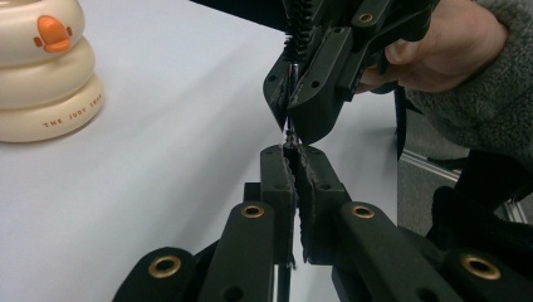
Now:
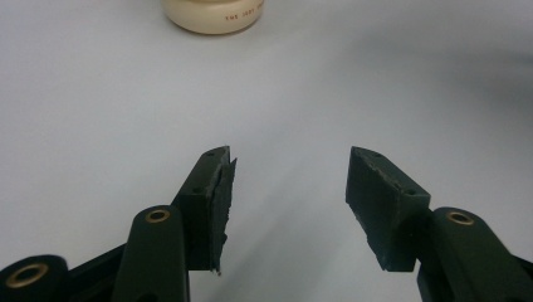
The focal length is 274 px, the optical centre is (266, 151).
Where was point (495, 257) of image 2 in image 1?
on the gripper
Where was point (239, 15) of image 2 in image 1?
[64, 119]
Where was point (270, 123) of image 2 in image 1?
[105, 251]
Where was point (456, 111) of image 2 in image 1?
hidden
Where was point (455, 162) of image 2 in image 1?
hidden
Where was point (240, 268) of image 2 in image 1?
out of view
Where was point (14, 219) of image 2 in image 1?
out of view
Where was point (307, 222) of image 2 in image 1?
out of view
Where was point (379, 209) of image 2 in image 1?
on the gripper
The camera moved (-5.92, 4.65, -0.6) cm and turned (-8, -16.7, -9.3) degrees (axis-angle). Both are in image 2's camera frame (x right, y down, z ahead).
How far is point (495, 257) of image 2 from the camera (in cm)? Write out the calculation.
Same point in image 1: it moves with the camera, so can't triangulate
Depth by eye ≈ 5.5 cm
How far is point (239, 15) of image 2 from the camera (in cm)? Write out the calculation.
Same point in image 1: (64, 119)
Lens distortion: small
With the camera's turn undone = (64, 119) rotated by (8, 16.7, 9.3) degrees = (173, 64)
Shift in x = 173 - 239 = -66 px
Pixels from centre = 173 - 266 = -93 px
Depth = (focal length * move right - pixels from centre * move ahead) / shift = (274 * (-5.92) - (-93) * (-0.6)) / (-66) = (-1622.08 - 55.8) / (-66) = -1677.88 / (-66) = 25.4 cm
